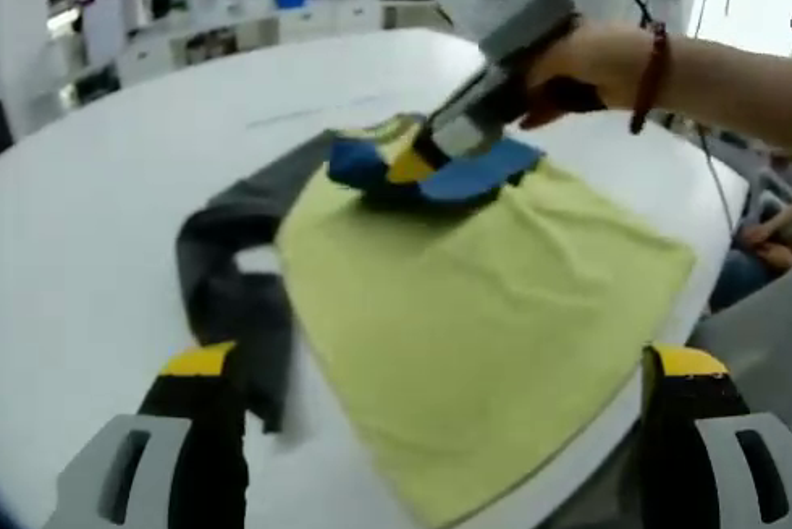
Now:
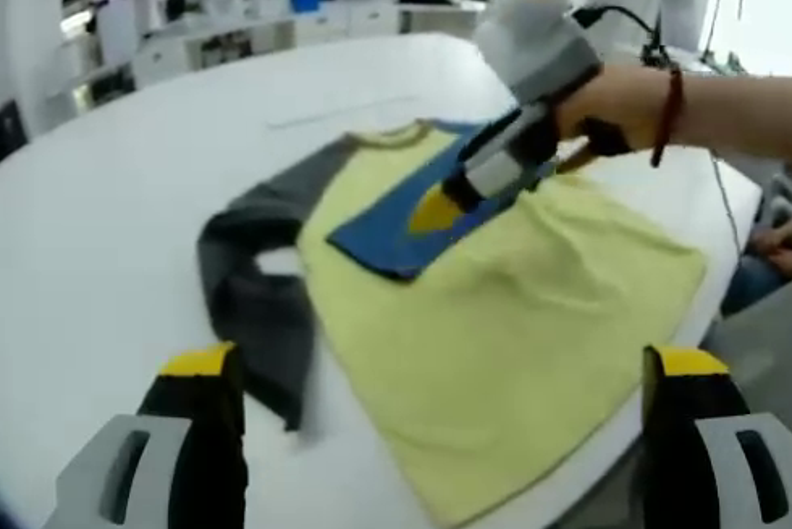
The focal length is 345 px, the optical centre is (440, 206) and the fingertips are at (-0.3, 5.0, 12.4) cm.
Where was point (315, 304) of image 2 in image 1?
[295, 303]
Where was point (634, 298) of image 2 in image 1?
[619, 293]
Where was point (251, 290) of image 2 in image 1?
[230, 289]
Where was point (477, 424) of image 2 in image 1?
[460, 424]
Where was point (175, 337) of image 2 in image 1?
[154, 340]
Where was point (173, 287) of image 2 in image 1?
[152, 288]
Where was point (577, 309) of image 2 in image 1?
[561, 305]
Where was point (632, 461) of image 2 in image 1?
[621, 460]
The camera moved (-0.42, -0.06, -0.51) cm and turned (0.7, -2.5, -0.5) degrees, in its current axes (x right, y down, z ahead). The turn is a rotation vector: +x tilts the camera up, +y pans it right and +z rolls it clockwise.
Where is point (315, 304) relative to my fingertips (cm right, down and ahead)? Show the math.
Same point in image 1: (295, 303)
Lens distortion: too large to triangulate
Estimated depth ≈ 24.0 cm
Right of the camera ≈ -9.4 cm
Down from the camera ≈ 7.4 cm
From the fingertips = (right, down, depth) − fingertips = (-9.4, 7.4, 24.0) − (-0.3, 5.0, 12.4) = (-9.1, 2.4, 11.6) cm
Between the fingers? no
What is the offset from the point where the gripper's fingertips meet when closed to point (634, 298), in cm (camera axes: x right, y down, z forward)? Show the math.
Same point in image 1: (619, 293)
Lens distortion: too large to triangulate
Estimated depth ≈ 26.2 cm
Right of the camera ≈ 17.2 cm
Down from the camera ≈ 8.1 cm
From the fingertips = (right, down, depth) − fingertips = (17.2, 8.1, 26.2) − (-0.3, 5.0, 12.4) = (17.5, 3.1, 13.8) cm
Between the fingers? no
